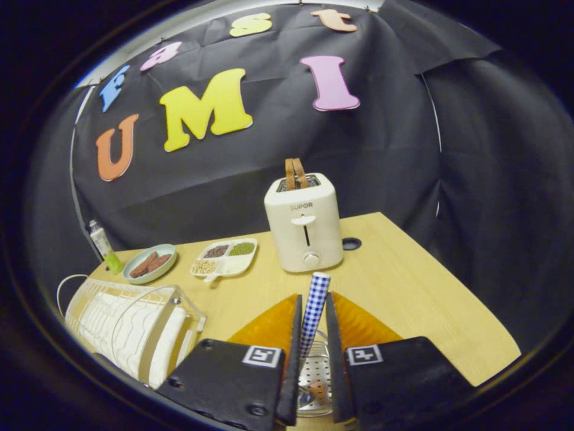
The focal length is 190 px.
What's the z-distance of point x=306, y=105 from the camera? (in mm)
539 millimetres

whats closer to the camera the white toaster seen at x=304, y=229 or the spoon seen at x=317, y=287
the spoon

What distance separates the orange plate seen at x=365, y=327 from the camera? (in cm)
8.0 centimetres

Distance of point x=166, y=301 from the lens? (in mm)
194 millimetres

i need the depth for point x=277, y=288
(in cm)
32.2 centimetres

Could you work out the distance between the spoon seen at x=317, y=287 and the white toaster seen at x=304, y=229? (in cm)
20.5 centimetres

